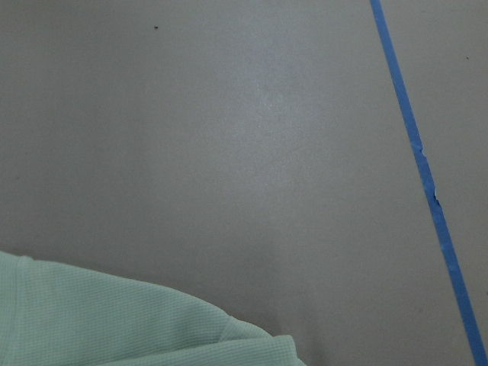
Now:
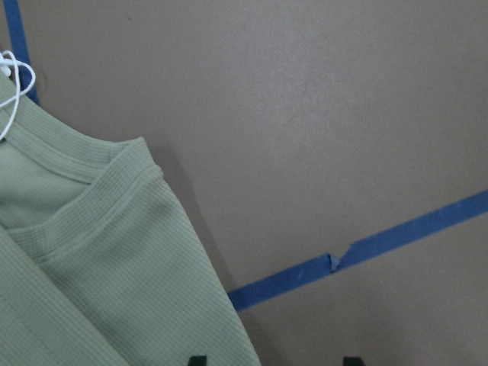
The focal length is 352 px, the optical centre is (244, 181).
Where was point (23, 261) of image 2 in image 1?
out of view
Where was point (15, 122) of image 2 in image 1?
out of view
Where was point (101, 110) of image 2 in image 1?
out of view
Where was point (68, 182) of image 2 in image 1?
out of view
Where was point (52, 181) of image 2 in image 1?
out of view
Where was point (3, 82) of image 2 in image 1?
out of view
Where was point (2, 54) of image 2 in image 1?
out of view
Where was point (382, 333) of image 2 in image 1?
out of view
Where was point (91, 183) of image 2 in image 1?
out of view
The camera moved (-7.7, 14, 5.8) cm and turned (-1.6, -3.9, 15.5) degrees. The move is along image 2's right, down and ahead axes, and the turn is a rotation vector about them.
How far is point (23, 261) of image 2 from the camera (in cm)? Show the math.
Same point in image 1: out of view, so can't triangulate
Estimated depth ≈ 17.7 cm
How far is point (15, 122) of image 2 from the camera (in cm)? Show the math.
Same point in image 1: out of view, so can't triangulate
Estimated depth ≈ 20.5 cm
